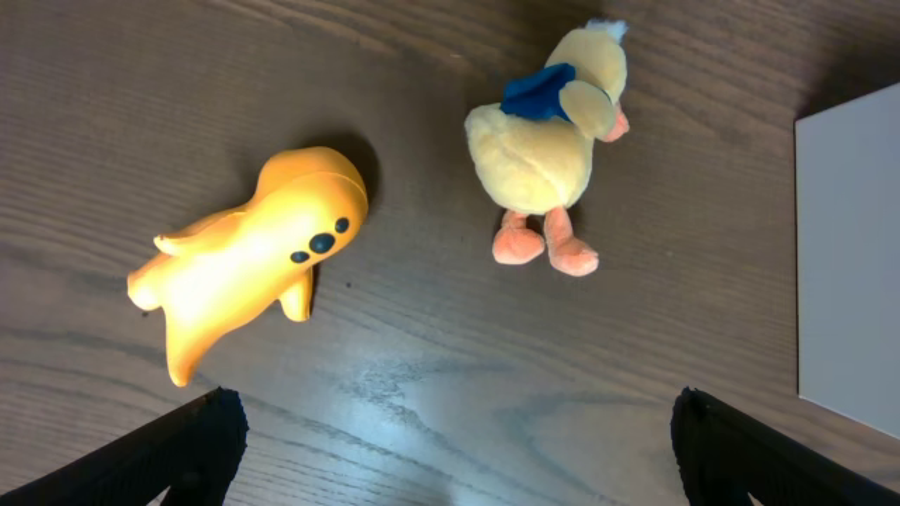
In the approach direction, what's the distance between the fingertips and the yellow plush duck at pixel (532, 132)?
17 cm
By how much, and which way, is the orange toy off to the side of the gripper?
11 cm left
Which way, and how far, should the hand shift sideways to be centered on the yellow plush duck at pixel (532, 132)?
4 cm right
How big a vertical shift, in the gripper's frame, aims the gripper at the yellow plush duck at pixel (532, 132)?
2 cm up
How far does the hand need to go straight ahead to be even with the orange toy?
14 cm
